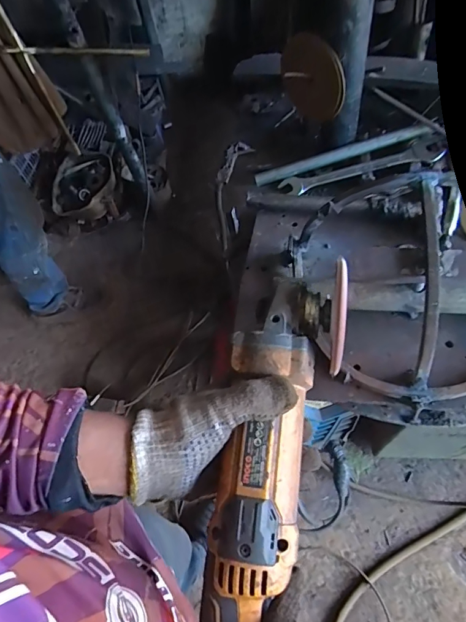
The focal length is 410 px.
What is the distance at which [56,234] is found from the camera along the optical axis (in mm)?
1617

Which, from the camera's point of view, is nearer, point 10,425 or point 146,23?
point 10,425

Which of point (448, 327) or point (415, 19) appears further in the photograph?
point (415, 19)

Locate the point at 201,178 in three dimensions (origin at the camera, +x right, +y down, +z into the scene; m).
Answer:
(-0.177, -0.744, 2.302)

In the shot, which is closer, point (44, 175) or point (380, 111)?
point (380, 111)

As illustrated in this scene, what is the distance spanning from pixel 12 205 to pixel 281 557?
3.515 ft

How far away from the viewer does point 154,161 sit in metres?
1.79

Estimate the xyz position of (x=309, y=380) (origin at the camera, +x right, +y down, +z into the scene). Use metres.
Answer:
(0.062, 0.056, 0.334)

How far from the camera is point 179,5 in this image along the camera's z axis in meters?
1.92

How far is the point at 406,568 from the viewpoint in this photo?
1.03 metres

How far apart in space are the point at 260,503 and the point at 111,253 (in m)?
1.55

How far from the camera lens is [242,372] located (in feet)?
1.07

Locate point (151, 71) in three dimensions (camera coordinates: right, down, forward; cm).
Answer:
(-34.9, -102.2, 175.4)

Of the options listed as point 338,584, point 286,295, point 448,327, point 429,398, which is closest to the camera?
point 286,295

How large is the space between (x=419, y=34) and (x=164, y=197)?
47.31 inches

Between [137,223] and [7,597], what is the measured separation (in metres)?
1.56

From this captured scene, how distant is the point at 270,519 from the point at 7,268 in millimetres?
1138

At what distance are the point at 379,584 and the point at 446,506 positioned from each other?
260 mm

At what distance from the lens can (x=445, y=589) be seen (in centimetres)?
98.9

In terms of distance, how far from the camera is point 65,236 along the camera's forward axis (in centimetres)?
161.7

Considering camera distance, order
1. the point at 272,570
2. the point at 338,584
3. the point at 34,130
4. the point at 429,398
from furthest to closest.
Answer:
the point at 34,130 > the point at 338,584 > the point at 429,398 > the point at 272,570

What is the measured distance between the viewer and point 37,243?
1169mm

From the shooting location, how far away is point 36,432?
0.943ft
